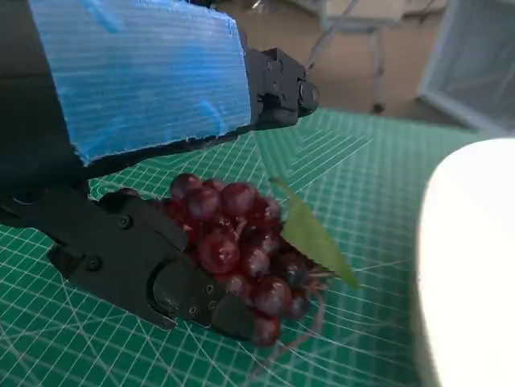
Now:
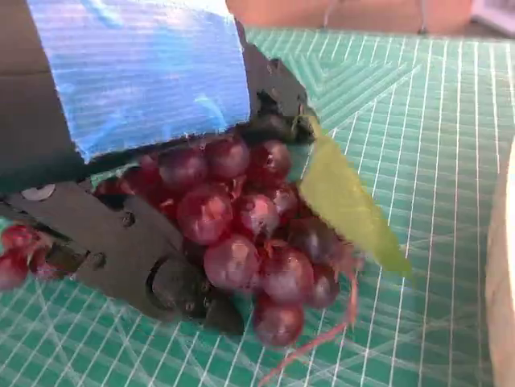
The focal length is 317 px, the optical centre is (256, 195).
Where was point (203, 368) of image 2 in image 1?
[211, 357]
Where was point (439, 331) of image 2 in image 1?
[382, 328]
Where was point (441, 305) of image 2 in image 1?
[383, 311]
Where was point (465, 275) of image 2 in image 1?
[401, 290]
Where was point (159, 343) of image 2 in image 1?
[175, 340]
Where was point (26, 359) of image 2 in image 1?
[63, 352]
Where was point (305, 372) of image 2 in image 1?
[289, 359]
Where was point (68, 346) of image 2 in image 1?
[99, 342]
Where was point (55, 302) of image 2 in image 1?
[86, 308]
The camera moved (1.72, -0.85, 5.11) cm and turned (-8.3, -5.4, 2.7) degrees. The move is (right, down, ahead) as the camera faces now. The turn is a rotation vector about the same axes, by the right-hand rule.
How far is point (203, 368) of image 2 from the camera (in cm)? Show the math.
Same point in image 1: (211, 357)
Lens distortion: small
With the camera's turn undone = (211, 357) rotated by (8.3, 5.4, -2.7) degrees = (249, 303)
Parallax in y = 303 - 368 = -65 px
Pixels from centre = 303 - 195 = 108 px
Depth = (focal length × move down - pixels from centre × move ahead) / parallax = (317 × (-0.85) - 108 × 5.11) / (-65) = (-269.45 - 551.88) / (-65) = -821.33 / (-65) = 12.6 cm
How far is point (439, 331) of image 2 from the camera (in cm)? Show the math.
Same point in image 1: (382, 328)
Lens distortion: small
With the camera's turn undone = (382, 328) rotated by (8.3, 5.4, -2.7) degrees = (416, 275)
Parallax in y = 275 - 331 = -56 px
Pixels from centre = 275 - 195 = 80 px
Depth = (focal length × move down - pixels from centre × move ahead) / parallax = (317 × (-0.85) - 80 × 5.11) / (-56) = (-269.45 - 408.8) / (-56) = -678.25 / (-56) = 12.1 cm
